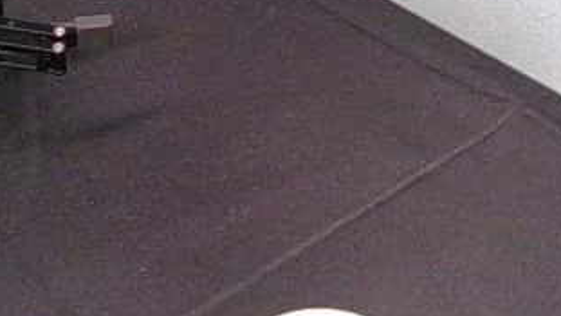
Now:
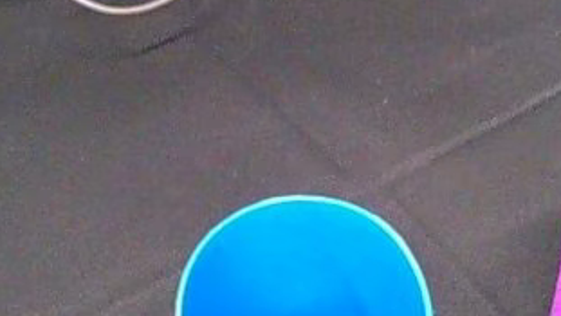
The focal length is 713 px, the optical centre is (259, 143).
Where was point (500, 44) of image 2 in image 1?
[259, 200]
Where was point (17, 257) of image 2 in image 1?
out of view
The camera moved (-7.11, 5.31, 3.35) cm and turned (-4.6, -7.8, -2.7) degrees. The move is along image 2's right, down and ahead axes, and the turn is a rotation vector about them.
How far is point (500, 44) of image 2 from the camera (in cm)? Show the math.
Same point in image 1: (259, 200)
Lens distortion: small
Corrected for the turn = (259, 200) rotated by (4.6, 7.8, 2.7) degrees = (355, 145)
Parallax in x = 355 - 500 = -145 px
Pixels from centre = 355 - 259 = 96 px
Depth = (focal length * move right - pixels from centre * move ahead) / parallax = (713 * (-7.11) - 96 * 3.35) / (-145) = (-5069.43 - 321.6) / (-145) = -5391.03 / (-145) = 37.2 cm
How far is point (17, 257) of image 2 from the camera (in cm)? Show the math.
Same point in image 1: out of view, so can't triangulate
Depth by eye ≈ 28.3 cm
